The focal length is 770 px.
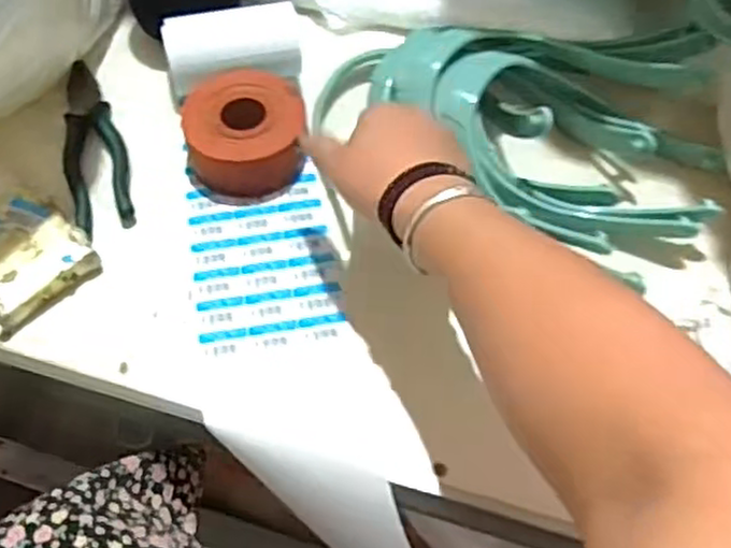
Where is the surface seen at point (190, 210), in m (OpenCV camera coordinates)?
(-0.141, -0.052, 0.606)

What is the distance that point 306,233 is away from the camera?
597mm

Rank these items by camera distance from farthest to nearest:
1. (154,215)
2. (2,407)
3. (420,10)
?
1. (2,407)
2. (420,10)
3. (154,215)

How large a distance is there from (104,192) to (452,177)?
0.31m

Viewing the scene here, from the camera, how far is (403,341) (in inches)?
24.44

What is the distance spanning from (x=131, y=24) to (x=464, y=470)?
512mm

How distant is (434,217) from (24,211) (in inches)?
13.06

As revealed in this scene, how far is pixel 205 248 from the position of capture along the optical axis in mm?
584

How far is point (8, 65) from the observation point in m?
0.54

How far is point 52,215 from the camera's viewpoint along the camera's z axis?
56.5 cm

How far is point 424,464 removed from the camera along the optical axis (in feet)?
1.64

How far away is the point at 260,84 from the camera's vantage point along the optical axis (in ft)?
2.04

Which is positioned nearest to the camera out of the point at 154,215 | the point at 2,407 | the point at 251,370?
the point at 251,370

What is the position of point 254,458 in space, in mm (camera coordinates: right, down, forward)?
(-75, 123, 509)

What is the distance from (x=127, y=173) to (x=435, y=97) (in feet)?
0.84

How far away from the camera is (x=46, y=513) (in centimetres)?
47.6

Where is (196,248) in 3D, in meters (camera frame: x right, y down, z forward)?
(-0.132, -0.020, 0.585)

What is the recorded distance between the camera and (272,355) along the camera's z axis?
53.4cm

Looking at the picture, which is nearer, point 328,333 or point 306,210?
point 328,333

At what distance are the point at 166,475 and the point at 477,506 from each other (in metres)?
0.24

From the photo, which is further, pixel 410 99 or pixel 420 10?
pixel 420 10

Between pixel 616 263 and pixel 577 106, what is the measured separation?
0.14m
